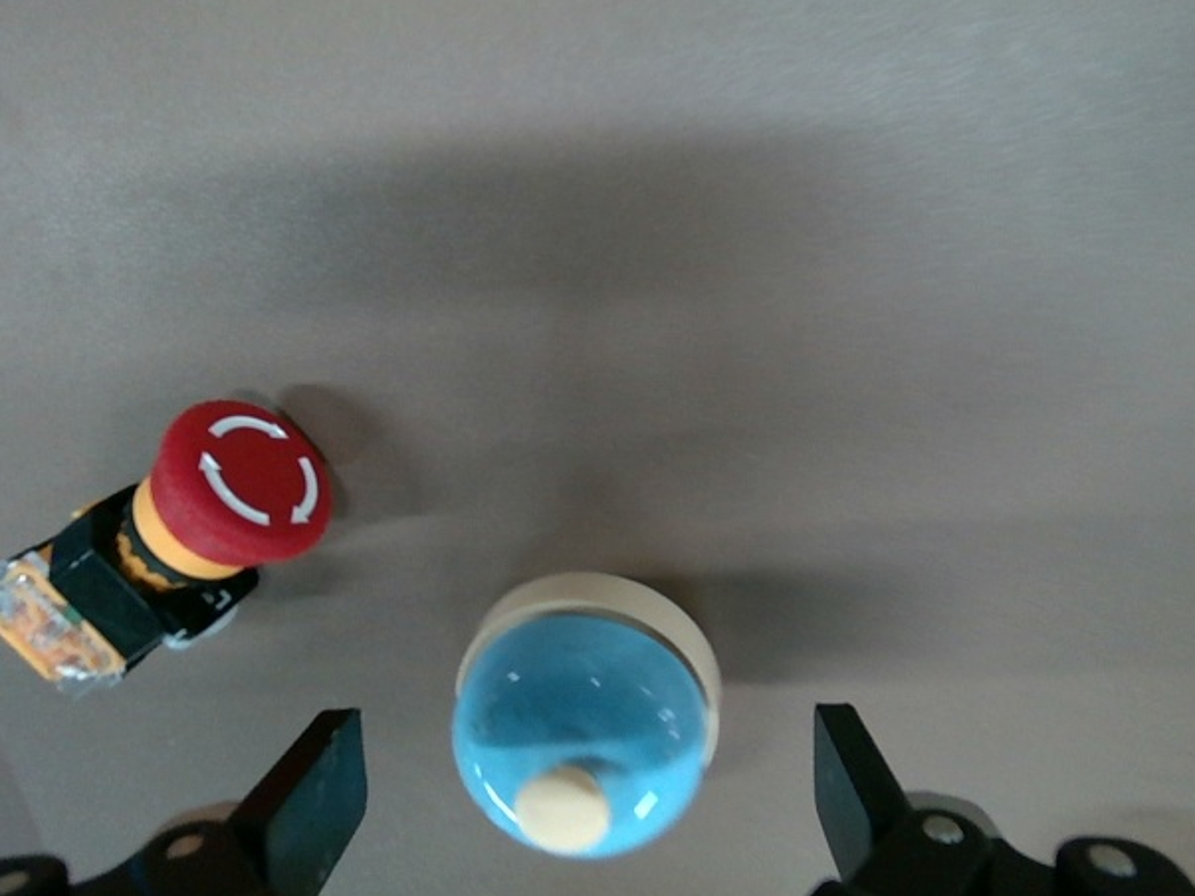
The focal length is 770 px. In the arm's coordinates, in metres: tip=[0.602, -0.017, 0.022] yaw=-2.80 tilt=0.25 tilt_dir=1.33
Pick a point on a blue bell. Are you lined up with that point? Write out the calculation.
Blue bell: at (585, 726)
Where the gripper would land: (588, 720)
Gap right in the picture ≈ 0.000 m
Gap up in the picture ≈ 0.002 m
Picture right, in the arm's axes = (cos(yaw), sin(yaw)) = (cos(-2.80), sin(-2.80)) = (-0.942, -0.335)
Picture up, in the arm's axes = (-sin(yaw), cos(yaw)) = (0.335, -0.942)
Move = gap right * picture right + gap up * picture up = 0.000 * (-0.942, -0.335) + 0.002 * (0.335, -0.942) = (0.001, -0.002) m
Goal = tip + move = (0.602, -0.017) + (0.001, -0.002) = (0.603, -0.019) m
Distance to move = sqrt(0.001^2 + (-0.002)^2) = 0.002 m
Lined up (within 0.02 m)? 0.002 < 0.02, so yes
